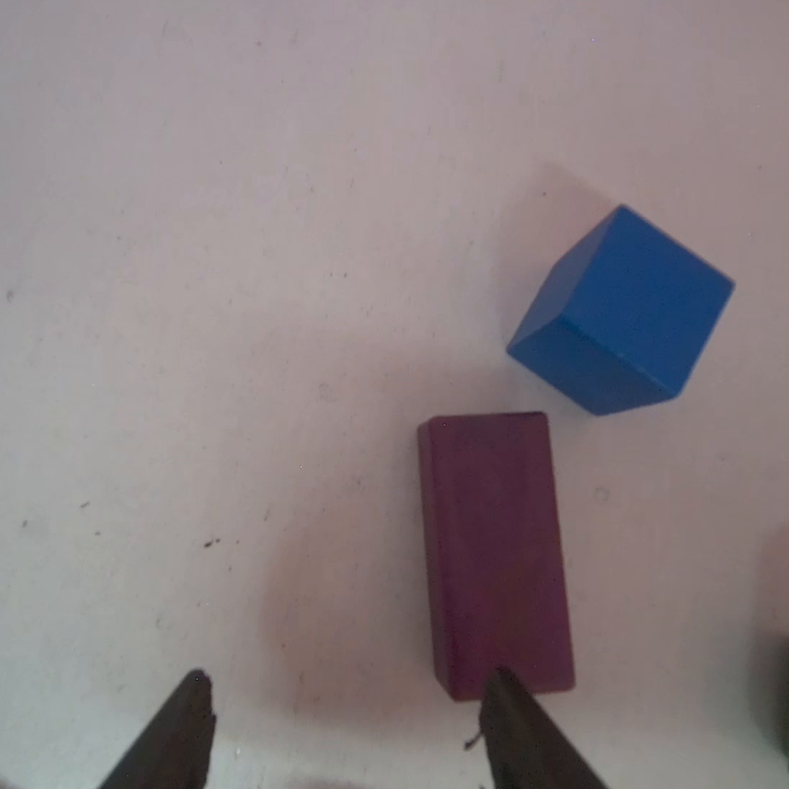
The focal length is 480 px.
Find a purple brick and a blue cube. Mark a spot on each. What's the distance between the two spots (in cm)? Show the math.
Purple brick: pixel (495, 575), depth ≈ 11.0 cm
Blue cube: pixel (621, 319), depth ≈ 10.6 cm
Difference across the image ≈ 5.9 cm
Depth difference = 11.0 - 10.6 = 0.4 cm
Distance = sqrt(difference across the image^2 + depth difference^2) = sqrt(5.9^2 + 0.4^2) = 5.9 cm
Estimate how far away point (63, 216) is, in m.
0.130
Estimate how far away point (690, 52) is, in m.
0.150
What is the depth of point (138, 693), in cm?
11.8
